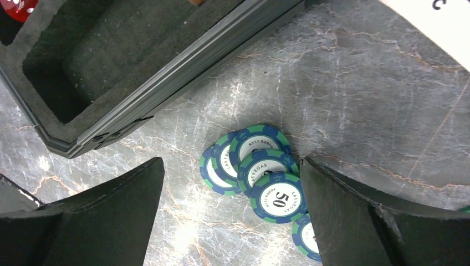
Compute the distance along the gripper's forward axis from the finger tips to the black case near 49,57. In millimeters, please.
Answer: 39 mm
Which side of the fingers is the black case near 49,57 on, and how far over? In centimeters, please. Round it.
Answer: Left: 10 cm
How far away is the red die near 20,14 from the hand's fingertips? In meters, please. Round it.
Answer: 0.14 m
